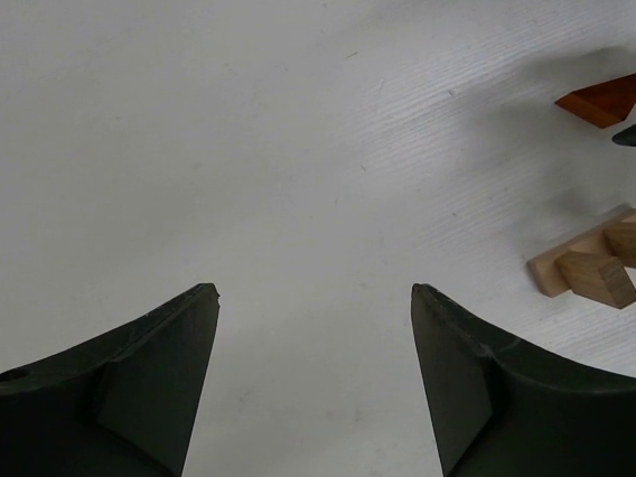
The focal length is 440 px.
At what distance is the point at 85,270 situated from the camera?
367 millimetres

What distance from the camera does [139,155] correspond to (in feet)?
1.18

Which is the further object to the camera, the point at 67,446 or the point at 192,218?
the point at 192,218

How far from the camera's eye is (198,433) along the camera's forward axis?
364 millimetres

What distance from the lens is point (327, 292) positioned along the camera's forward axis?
350 millimetres

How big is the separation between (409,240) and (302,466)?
20.5cm

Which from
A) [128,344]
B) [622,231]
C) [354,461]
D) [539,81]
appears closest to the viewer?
[128,344]

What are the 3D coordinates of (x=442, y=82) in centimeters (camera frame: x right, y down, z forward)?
(9.6, -12.0, 33.5)

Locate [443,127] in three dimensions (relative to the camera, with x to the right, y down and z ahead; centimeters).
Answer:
(9.7, -8.6, 33.6)

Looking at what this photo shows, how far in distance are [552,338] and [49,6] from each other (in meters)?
0.48

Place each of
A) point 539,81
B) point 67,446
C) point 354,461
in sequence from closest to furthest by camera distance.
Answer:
point 67,446 < point 539,81 < point 354,461

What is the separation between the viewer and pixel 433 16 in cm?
33.4

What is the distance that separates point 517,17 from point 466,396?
33.5 cm

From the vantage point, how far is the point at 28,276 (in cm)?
37.2

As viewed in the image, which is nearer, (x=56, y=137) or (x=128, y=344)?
(x=128, y=344)

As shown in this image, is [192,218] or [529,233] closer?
[529,233]

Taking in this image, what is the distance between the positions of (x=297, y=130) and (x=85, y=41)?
0.617 feet

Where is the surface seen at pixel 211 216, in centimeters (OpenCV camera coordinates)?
(-8.6, -1.8, 35.6)

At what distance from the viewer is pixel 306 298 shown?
1.154ft

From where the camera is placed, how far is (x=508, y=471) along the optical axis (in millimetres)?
69

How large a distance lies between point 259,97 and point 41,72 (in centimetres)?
18.2

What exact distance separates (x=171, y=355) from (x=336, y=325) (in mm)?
251

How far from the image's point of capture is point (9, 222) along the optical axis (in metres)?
0.37
